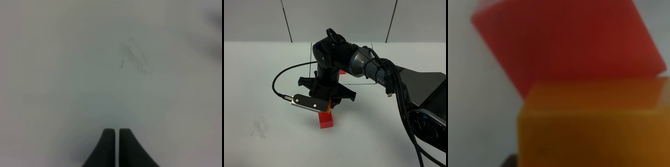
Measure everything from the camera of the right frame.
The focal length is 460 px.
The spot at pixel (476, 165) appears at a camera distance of 0.182 m.
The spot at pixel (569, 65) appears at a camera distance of 0.133 m.
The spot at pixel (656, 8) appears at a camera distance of 0.165 m.
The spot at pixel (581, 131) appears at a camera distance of 0.099 m.
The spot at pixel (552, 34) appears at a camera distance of 0.128 m.
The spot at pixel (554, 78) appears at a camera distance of 0.134 m.
